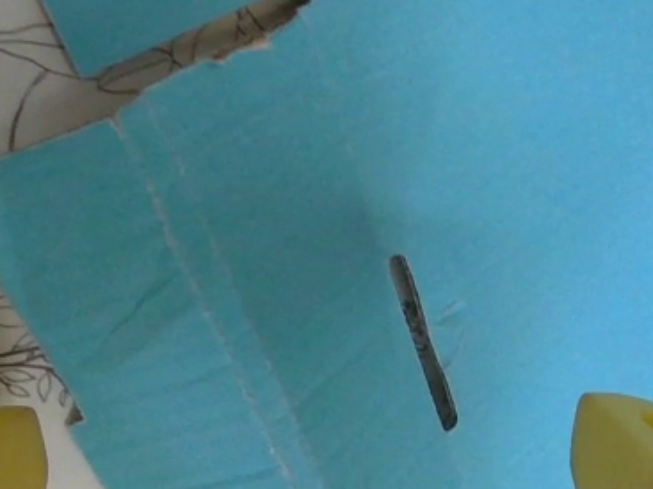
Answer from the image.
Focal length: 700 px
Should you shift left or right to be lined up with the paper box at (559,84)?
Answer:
To center on the paper box, the arm must translate right.
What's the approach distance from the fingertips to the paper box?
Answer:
Projected onto the approach axis, the distance from the fingertips to the paper box comes to 2.2 inches.
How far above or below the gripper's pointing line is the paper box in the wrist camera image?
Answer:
The vertical component of the paper box's offset from the gripper axis, in the wrist image, is 1.2 inches up.
